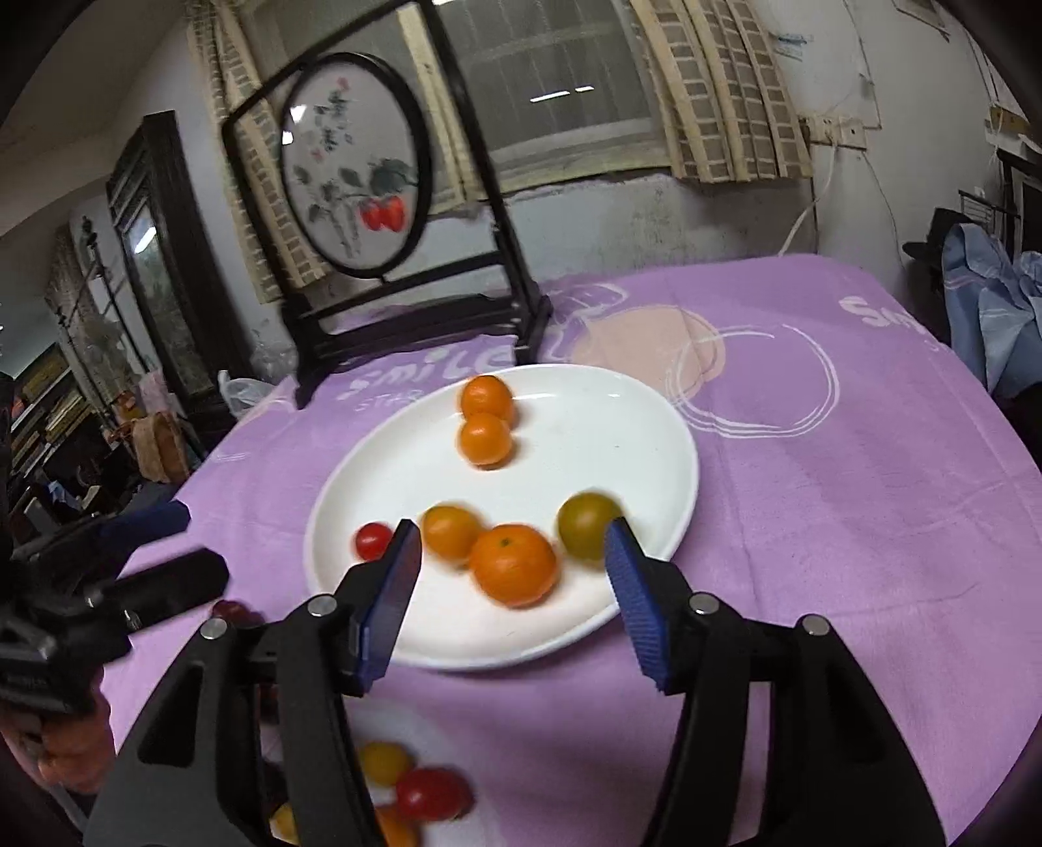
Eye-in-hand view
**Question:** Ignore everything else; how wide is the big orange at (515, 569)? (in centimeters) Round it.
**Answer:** 4 centimeters

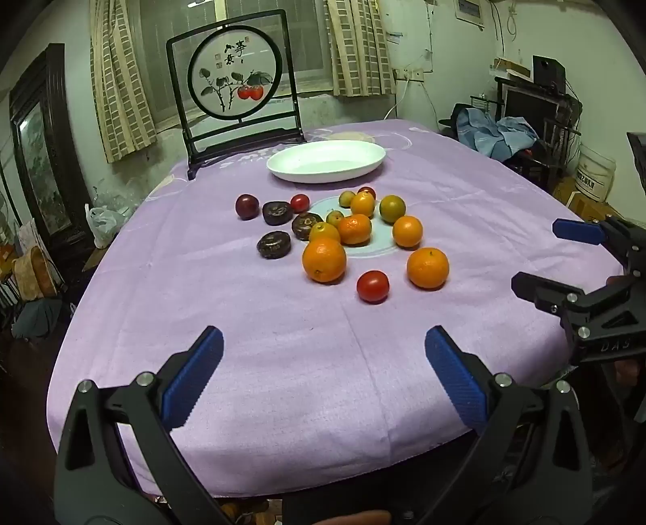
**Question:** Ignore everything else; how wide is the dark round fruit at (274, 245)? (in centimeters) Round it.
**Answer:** 4 centimeters

